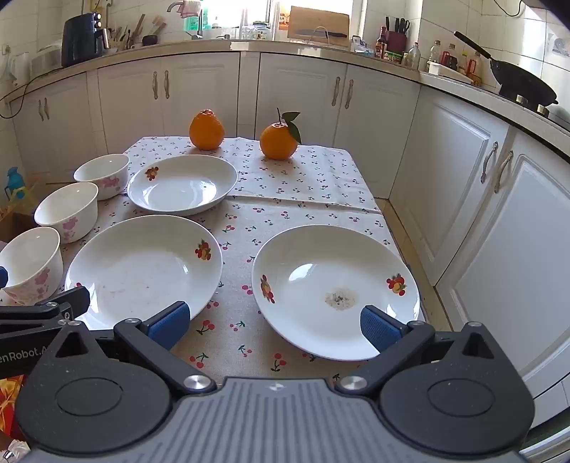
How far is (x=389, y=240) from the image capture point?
15.10 inches

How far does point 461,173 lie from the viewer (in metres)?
0.753

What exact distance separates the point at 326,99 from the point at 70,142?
57.41 inches

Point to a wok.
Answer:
[524, 87]

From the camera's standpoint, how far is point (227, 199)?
0.421m

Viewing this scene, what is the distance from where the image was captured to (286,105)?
3.596 feet

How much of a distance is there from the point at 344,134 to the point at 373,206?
0.861m

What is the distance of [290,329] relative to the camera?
0.247 metres

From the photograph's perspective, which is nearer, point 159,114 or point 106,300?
point 106,300

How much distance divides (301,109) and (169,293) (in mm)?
1104

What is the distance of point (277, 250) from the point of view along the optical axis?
1.000 feet

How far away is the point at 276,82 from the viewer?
1023 millimetres

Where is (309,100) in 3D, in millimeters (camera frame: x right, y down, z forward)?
(151, -656, 1078)

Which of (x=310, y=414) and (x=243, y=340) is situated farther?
(x=243, y=340)

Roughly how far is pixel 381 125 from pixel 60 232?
51.14 inches

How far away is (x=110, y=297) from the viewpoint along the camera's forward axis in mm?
246

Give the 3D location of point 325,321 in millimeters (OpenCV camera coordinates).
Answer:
(50, 78, 262)

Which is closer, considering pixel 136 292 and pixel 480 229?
pixel 136 292
